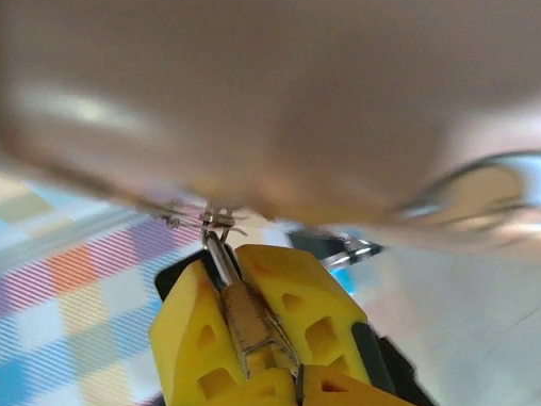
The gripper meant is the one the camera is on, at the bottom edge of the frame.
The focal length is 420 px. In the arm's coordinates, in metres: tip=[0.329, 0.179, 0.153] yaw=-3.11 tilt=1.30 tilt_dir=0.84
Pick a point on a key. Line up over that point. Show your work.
Key: pixel (251, 325)
Where the gripper would land: right of the image
Gap right in the image ≈ -0.017 m
Gap up in the image ≈ 0.002 m
Image right, in the arm's axes = (cos(yaw), sin(yaw)) = (cos(-3.11), sin(-3.11)) = (-1.000, -0.032)
Image up, in the arm's axes = (-sin(yaw), cos(yaw)) = (0.032, -1.000)
Move = gap right × image right + gap up × image up = -0.017 × (-1.000, -0.032) + 0.002 × (0.032, -1.000) = (0.017, -0.001) m
Goal = tip + move = (0.329, 0.179) + (0.017, -0.001) = (0.346, 0.178) m
Length of the move = √(0.017² + (-0.001)²) = 0.017 m
Lined up to begin with (within 0.02 m)? 0.017 < 0.02, so yes
